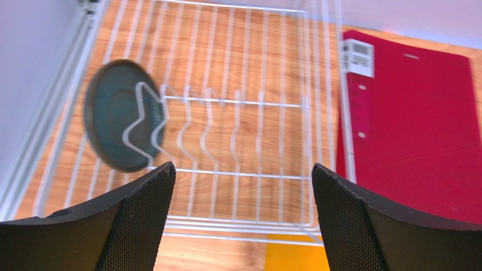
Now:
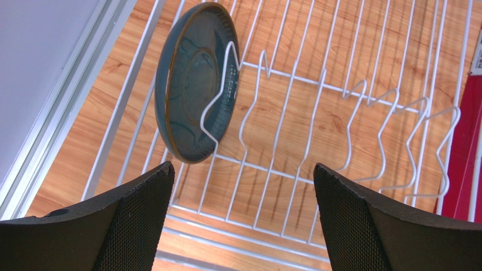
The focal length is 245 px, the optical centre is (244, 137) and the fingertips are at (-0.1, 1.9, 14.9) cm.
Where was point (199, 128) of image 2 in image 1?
[126, 146]
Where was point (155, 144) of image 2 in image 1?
[98, 170]
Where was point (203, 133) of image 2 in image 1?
[134, 150]
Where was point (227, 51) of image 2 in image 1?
[138, 88]
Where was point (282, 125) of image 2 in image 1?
[206, 137]
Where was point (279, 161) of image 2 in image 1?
[207, 165]
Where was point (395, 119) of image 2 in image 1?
[290, 115]
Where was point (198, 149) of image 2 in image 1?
[134, 163]
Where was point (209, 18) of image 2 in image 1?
[122, 69]
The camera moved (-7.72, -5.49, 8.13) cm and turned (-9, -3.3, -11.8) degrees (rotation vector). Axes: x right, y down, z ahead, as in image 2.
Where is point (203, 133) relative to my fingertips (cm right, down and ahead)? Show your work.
Match in image 1: (134, 150)
Lens distortion: small
With the camera's turn undone = (134, 150) rotated by (9, 3.3, 11.8) degrees = (153, 91)
Disparity in x = 153 - 203 = -50 px
Pixels from centre = 153 - 244 = -91 px
Depth = (focal length · move right - pixels from centre · move ahead) / disparity = (245 · (-7.72) - (-91) · 8.13) / (-50) = (-1891.4 - (-739.83)) / (-50) = -1151.57 / (-50) = 23.0 cm
Right of the camera = (x - centre x) · depth / focal length = (203 - 244) · 23.0 / 245 = -3.8 cm
Down from the camera = (y - centre y) · depth / focal length = (133 - 137) · 23.0 / 245 = -0.4 cm
Offset = (right, down, depth) - fingertips = (-3.8, -0.4, 23.0) - (-0.1, 1.9, 14.9) = (-3.7, -2.3, 8.1) cm
Between the fingers? no
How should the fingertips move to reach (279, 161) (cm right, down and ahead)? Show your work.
Match in image 1: (207, 165)
Lens distortion: small
With the camera's turn undone = (207, 165) rotated by (9, 3.3, 11.8) degrees = (220, 120)
Disparity in x = 220 - 279 = -59 px
Pixels from centre = 220 - 244 = -24 px
Depth = (focal length · move right - pixels from centre · move ahead) / disparity = (245 · (-7.72) - (-24) · 8.13) / (-59) = (-1891.4 - (-195.12)) / (-59) = -1696.28 / (-59) = 28.8 cm
Right of the camera = (x - centre x) · depth / focal length = (279 - 244) · 28.8 / 245 = 4.1 cm
Down from the camera = (y - centre y) · depth / focal length = (161 - 137) · 28.8 / 245 = 2.8 cm
Offset = (right, down, depth) - fingertips = (4.1, 2.8, 28.8) - (-0.1, 1.9, 14.9) = (4.2, 0.9, 13.9) cm
Between the fingers? no
